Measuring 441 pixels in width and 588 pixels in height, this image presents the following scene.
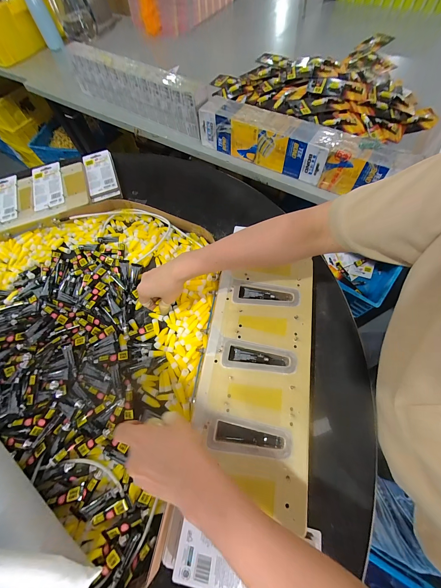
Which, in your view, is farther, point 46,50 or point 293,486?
point 46,50

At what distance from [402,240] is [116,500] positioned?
18.98 inches

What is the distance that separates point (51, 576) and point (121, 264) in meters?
0.42

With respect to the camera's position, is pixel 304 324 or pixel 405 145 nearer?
pixel 304 324

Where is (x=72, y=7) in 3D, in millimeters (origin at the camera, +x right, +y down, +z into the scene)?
(-638, -1237, 1009)

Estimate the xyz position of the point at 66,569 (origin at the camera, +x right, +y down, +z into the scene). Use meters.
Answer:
(-0.166, 0.298, 0.252)

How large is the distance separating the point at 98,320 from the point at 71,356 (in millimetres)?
73

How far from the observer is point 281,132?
0.55 metres

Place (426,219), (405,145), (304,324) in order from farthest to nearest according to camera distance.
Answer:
(405,145) → (304,324) → (426,219)

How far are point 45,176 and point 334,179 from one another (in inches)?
28.58

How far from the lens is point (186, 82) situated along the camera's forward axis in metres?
0.60

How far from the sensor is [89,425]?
0.37 m

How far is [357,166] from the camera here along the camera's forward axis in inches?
19.81

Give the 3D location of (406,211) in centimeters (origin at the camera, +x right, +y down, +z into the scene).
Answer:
(17.5, -7.8, 22.0)

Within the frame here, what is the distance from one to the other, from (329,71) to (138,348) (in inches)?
40.10

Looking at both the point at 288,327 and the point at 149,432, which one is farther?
the point at 288,327

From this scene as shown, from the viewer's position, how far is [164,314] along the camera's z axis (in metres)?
0.44

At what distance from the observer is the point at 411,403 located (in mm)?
215

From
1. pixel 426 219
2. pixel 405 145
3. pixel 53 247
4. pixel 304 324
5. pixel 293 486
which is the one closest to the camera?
pixel 426 219

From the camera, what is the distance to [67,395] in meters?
0.38

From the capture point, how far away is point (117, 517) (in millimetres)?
317

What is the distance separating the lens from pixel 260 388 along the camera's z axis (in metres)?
0.35

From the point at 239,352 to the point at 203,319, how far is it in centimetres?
9.1
